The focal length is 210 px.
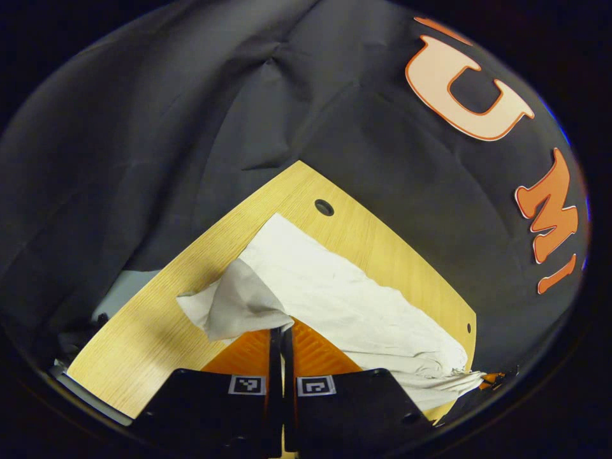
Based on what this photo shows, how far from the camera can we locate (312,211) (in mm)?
455

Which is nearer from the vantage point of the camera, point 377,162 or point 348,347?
point 348,347

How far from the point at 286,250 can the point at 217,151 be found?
308mm

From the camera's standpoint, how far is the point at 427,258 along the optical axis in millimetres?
615

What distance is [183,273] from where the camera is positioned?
0.224 m

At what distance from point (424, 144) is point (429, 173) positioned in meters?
0.086

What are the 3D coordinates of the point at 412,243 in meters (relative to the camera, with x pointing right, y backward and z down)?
(0.352, -0.608, 0.049)

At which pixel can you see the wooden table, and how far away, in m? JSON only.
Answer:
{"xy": [160, 331], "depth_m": 0.162}

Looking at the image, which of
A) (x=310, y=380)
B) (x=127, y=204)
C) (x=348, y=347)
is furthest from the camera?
(x=127, y=204)

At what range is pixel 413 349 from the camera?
32.0cm

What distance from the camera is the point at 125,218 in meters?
0.354

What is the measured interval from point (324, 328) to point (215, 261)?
19.8 centimetres

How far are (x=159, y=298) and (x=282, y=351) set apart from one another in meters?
0.191

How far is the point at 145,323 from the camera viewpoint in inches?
6.16

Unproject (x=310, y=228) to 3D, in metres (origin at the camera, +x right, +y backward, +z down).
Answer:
(0.010, -0.416, -0.002)

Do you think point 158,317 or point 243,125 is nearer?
point 158,317

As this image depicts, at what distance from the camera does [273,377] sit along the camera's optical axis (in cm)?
6.6

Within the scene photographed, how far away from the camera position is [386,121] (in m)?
0.396
